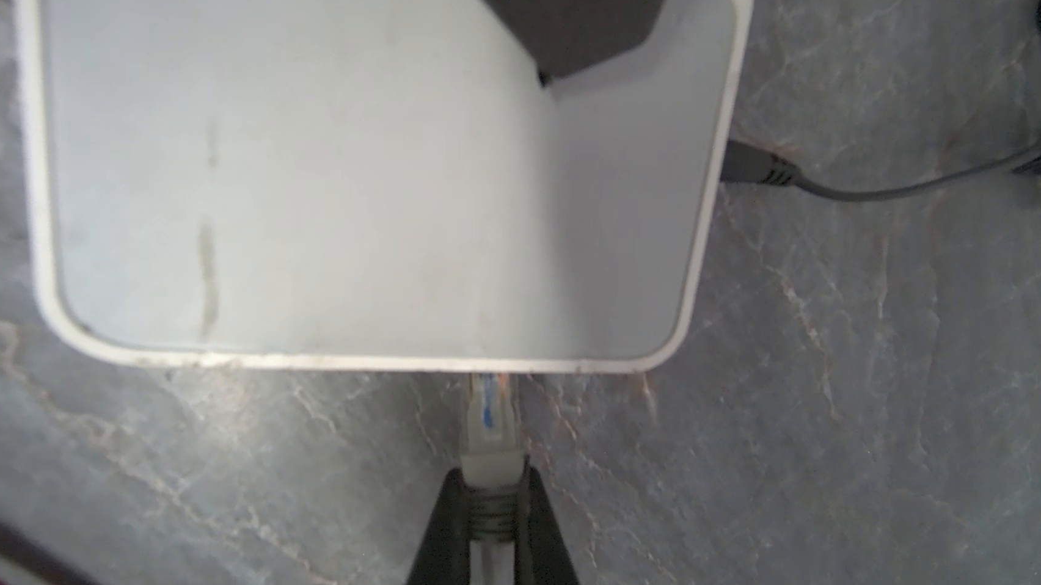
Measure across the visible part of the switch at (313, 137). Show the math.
Physical size ≈ 11.2 cm
Edges: (24, 133), (725, 143)
Size in pixels = √((725 − 24)² + (143 − 133)²) = 701 px
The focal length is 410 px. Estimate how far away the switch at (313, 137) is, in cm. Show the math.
Depth = focal length × physical size ÷ size in pixels = 410 × 11.2 ÷ 701 = 6.6 cm
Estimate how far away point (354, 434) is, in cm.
9.6
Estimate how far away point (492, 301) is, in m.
0.073
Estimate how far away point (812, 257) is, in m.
0.115
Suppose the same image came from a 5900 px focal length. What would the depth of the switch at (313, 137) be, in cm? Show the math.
Depth = focal length × physical size ÷ size in pixels = 5900 × 11.2 ÷ 701 = 94.3 cm
